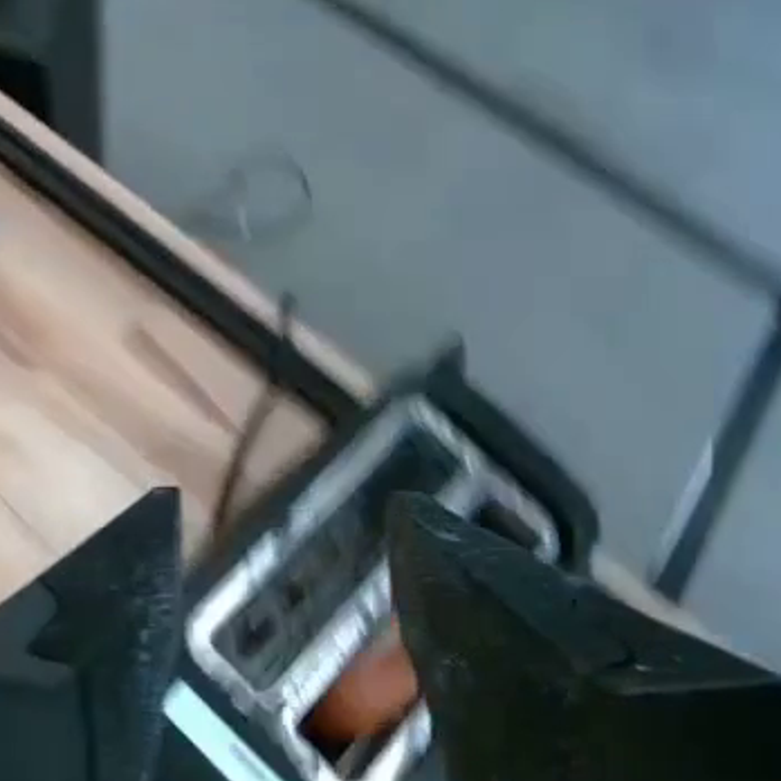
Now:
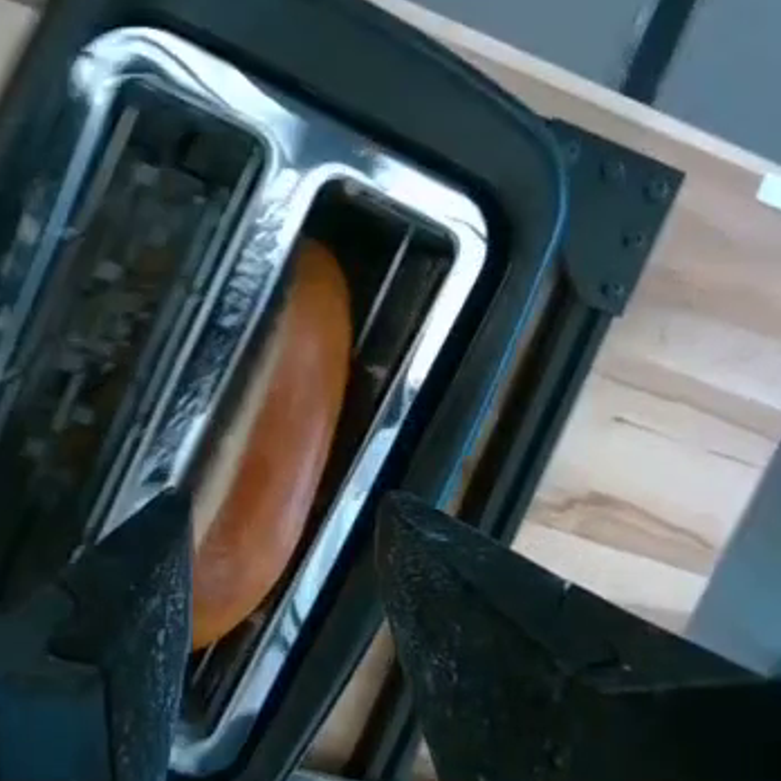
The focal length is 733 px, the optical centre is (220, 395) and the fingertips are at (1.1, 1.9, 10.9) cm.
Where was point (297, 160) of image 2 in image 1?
[475, 486]
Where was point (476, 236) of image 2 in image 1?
[552, 536]
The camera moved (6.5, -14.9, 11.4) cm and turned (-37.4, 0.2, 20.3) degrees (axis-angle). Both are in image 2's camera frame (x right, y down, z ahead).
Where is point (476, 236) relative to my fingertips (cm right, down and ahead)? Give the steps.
Same point in image 1: (552, 536)
Lens distortion: small
Without the rotation = (552, 536) rotated by (37.4, -0.2, -20.3) degrees = (538, -114)
Disparity in y = -114 - 236 = -350 px
Pixels from centre = -114 - 395 = -509 px
Depth = (focal length * move down - pixels from centre * move ahead) / disparity = (733 * (-14.9) - (-509) * 11.4) / (-350) = (-10921.7 - (-5802.6)) / (-350) = -5119.1 / (-350) = 14.6 cm
Right of the camera = (x - centre x) * depth / focal length = (476 - 220) * 14.6 / 733 = 5.1 cm
Down from the camera = (y - centre y) * depth / focal length = (236 - 395) * 14.6 / 733 = -3.2 cm
From the fingertips = (right, down, depth) - fingertips = (5.1, -3.2, 14.6) - (1.1, 1.9, 10.9) = (4.0, -5.1, 3.7) cm
Between the fingers? no
